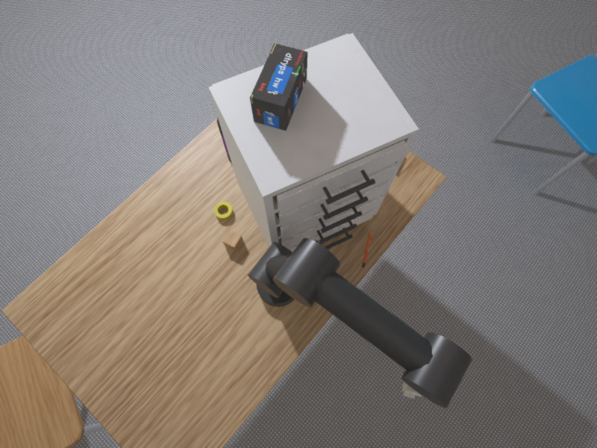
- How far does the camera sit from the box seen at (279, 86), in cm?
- About 71.7cm.
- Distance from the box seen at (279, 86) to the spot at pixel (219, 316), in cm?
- About 63.9cm.
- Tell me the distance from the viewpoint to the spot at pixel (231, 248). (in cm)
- About 113.1cm.
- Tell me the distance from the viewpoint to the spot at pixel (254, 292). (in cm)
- About 109.9cm.
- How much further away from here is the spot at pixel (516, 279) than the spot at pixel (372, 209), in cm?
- About 92.8cm.
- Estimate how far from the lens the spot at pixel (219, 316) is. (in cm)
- About 107.5cm.
